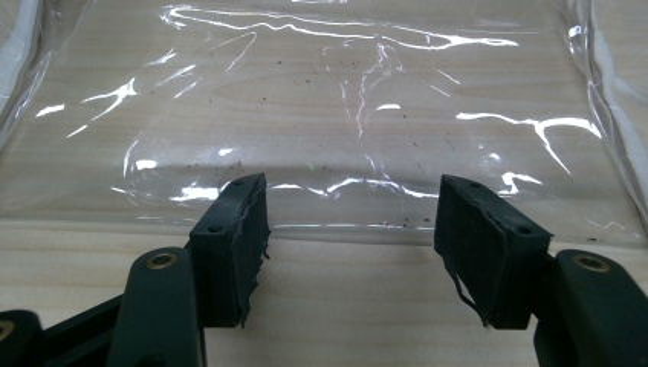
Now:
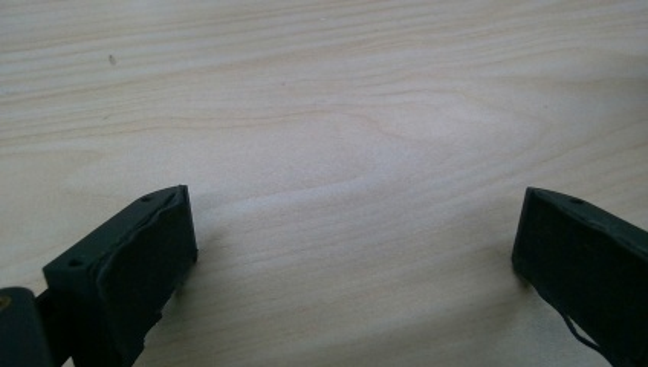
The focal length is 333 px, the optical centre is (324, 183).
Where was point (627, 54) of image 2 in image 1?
out of view
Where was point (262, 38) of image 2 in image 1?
out of view
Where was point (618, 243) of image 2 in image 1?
on the gripper
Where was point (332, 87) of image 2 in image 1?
out of view
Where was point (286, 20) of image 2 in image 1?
out of view
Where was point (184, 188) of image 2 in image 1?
on the gripper
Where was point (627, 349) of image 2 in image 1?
on the gripper
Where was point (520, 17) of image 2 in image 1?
out of view
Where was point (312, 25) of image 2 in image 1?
out of view
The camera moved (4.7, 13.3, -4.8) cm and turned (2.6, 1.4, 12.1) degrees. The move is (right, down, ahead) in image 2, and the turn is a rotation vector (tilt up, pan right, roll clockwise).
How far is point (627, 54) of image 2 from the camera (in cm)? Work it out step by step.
Same point in image 1: out of view, so can't triangulate
Depth ~ 13.3 cm
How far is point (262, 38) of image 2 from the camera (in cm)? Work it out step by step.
Same point in image 1: out of view, so can't triangulate
Depth ~ 13.7 cm
